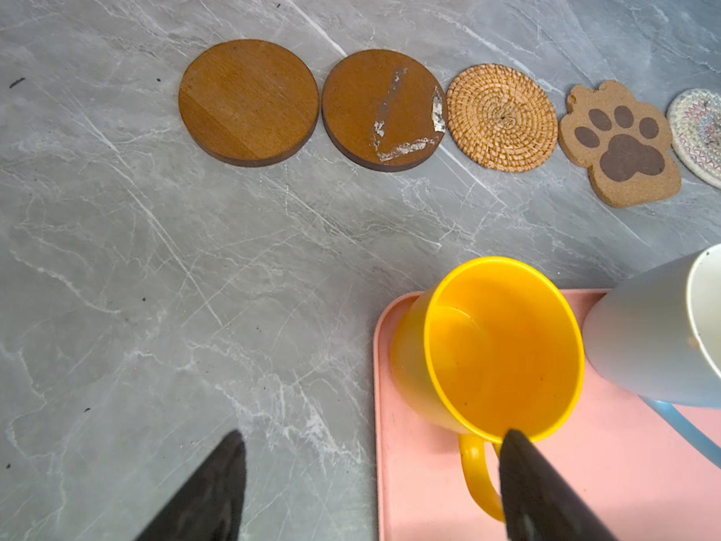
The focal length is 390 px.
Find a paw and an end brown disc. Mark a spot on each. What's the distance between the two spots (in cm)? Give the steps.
Paw: pixel (614, 131), depth ≈ 36.4 cm
End brown disc: pixel (247, 86), depth ≈ 31.8 cm
Difference across the image ≈ 32.8 cm
Depth difference = 36.4 - 31.8 = 4.6 cm
Total distance = √(difference across the image² + depth difference²) = √(32.8² + 4.6²) = 33.1 cm
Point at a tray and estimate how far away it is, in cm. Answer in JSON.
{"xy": [710, 530], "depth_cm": 26.6}
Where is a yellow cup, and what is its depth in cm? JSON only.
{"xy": [487, 356], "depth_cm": 27.0}
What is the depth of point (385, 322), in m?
0.28
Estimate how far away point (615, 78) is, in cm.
39.7
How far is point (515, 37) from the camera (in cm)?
39.5
